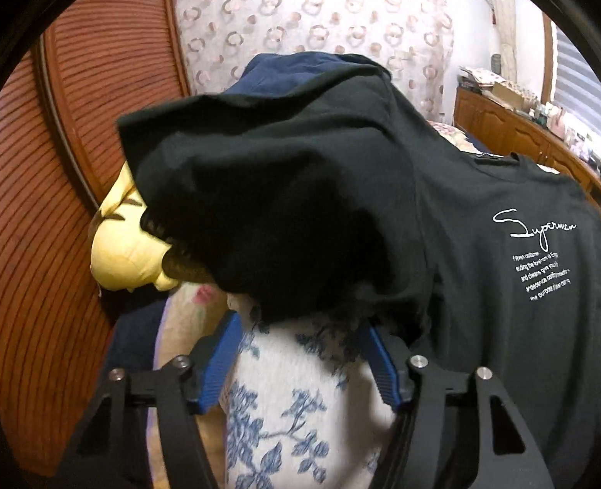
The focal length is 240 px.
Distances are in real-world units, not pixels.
Euclidean point column 233, row 214–point column 173, row 158 = 0.035 m
depth of point column 170, row 175 = 0.082 m
point column 379, row 416 ↔ point column 160, row 329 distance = 0.424 m
range to point column 160, row 329 = 0.372 m
